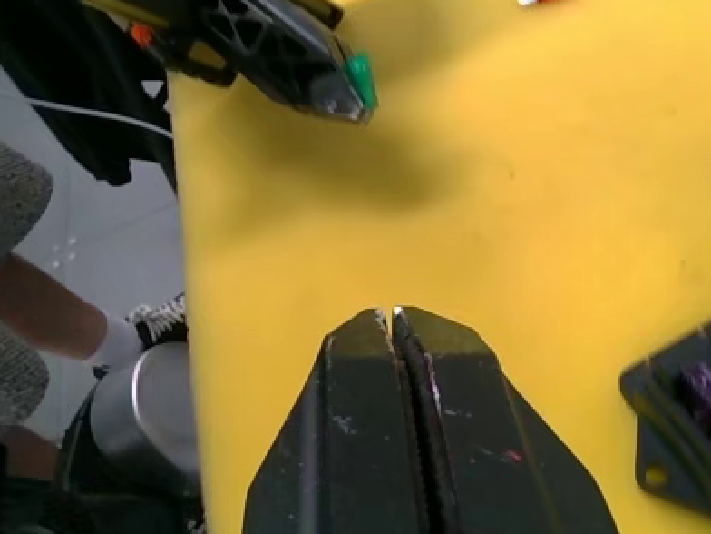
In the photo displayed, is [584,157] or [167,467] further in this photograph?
[167,467]

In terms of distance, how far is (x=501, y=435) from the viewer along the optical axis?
0.068 metres

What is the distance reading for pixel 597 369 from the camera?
0.655 feet

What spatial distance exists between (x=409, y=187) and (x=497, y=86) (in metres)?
0.052

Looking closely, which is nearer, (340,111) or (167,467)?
(340,111)

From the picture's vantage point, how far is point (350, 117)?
238 mm

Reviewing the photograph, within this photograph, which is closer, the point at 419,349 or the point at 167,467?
the point at 419,349

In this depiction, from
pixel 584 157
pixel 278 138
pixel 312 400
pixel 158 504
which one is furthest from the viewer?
pixel 158 504

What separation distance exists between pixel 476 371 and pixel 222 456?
172 millimetres

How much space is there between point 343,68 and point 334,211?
0.053 metres

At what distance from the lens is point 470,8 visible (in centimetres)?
29.2

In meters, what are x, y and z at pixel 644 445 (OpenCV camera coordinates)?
(0.072, 0.044, 0.179)

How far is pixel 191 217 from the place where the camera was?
11.38 inches

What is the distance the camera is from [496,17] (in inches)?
11.19

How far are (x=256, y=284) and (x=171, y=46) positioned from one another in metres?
0.097

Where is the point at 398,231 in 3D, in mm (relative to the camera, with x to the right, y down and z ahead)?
(15, -13, 248)

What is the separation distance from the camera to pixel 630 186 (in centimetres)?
22.6

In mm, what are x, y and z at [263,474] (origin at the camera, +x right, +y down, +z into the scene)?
(-9, 20, 69)

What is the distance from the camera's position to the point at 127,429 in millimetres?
399

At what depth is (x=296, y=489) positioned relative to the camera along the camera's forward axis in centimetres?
6.5

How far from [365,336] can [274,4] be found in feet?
0.609

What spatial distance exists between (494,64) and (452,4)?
0.043 meters

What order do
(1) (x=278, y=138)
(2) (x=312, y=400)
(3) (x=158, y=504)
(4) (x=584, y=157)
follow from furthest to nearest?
1. (3) (x=158, y=504)
2. (1) (x=278, y=138)
3. (4) (x=584, y=157)
4. (2) (x=312, y=400)
